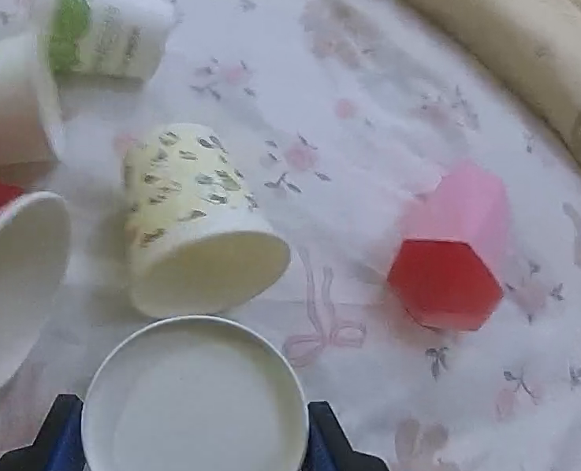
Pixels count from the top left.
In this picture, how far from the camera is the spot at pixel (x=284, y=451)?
10.3 cm
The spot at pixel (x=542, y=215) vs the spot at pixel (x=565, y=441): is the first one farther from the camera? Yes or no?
yes
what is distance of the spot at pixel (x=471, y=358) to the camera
27.5 cm
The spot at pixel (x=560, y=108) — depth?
39.0 cm
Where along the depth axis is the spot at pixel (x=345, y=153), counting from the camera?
31.6 cm
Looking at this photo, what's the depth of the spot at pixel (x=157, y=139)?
20.8 cm
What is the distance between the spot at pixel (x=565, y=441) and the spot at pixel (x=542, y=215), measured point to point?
17.2 cm
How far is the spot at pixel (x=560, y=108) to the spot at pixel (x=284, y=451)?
41.9 cm
